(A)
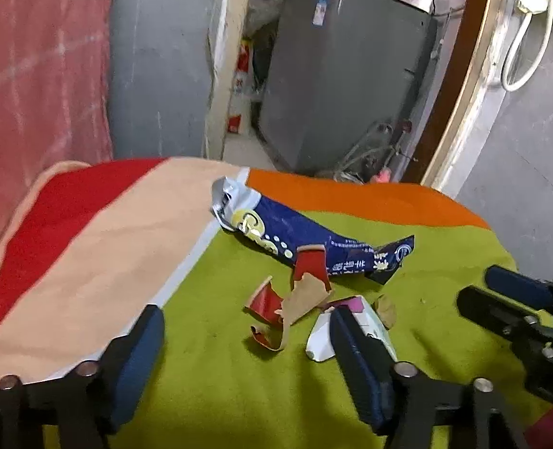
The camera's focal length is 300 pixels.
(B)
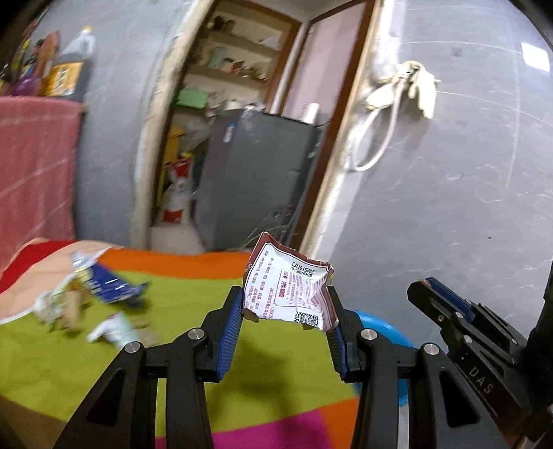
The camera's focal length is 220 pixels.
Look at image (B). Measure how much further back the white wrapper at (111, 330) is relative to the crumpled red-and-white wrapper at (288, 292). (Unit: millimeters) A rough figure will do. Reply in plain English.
My estimate is 38 mm.
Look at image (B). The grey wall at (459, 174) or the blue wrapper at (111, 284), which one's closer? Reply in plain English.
The closer one is the blue wrapper.
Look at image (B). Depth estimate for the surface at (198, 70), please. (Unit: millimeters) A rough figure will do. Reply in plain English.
About 1426 mm.
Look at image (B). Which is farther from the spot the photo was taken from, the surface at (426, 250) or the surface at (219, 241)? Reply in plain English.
The surface at (219, 241) is farther.
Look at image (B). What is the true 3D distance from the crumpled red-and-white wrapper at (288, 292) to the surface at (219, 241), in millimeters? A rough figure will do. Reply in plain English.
About 1100 mm apart.
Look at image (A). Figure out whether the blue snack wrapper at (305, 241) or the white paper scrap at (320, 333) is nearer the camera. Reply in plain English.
The white paper scrap is closer.
